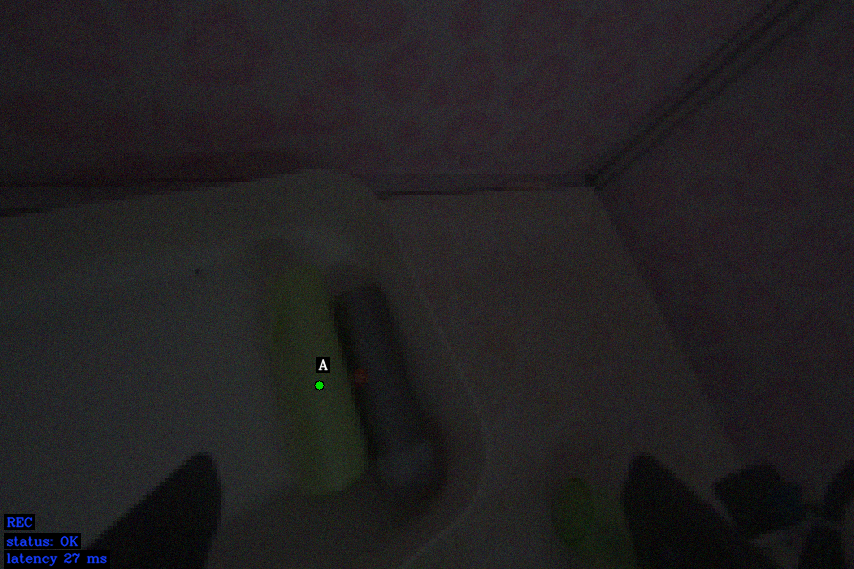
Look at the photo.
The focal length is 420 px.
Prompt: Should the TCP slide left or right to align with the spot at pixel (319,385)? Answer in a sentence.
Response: The answer is left.

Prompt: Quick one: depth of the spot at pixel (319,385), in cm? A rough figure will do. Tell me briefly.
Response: Around 28 centimeters.

